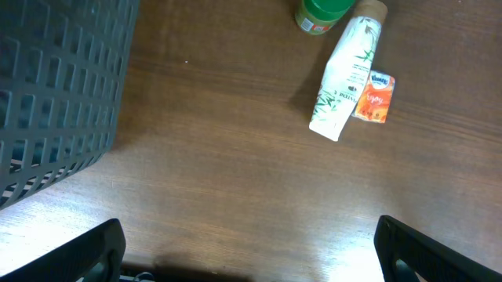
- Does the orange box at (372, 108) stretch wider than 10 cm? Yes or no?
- No.
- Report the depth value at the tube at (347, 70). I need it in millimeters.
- The tube at (347, 70) sits about 388 mm away.
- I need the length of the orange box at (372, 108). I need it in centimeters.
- I'd say 7.8 cm.
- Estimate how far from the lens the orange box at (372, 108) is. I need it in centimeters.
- Approximately 40.0 cm.
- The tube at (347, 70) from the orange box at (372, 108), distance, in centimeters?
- Roughly 7.2 cm.
